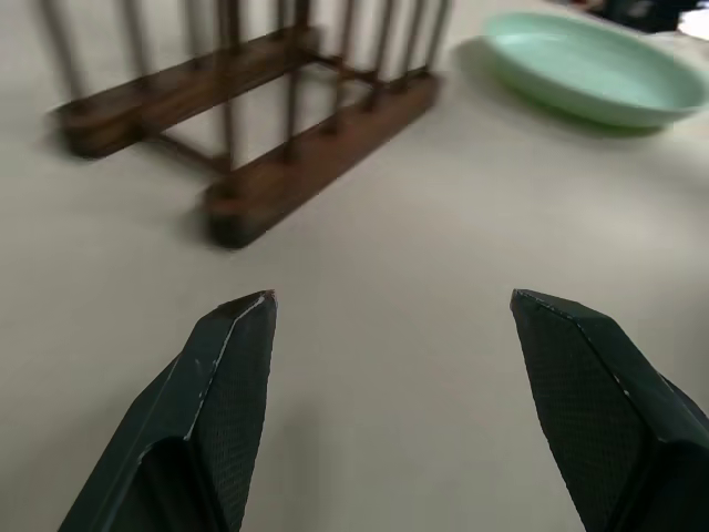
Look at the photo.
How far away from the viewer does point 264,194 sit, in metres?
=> ~0.19 m
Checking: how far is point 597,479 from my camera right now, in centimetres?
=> ~7 cm
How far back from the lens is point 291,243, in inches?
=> ~8 in
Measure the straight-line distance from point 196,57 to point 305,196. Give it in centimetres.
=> ~12 cm
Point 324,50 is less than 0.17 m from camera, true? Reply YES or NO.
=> NO
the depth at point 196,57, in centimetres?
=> ~26 cm
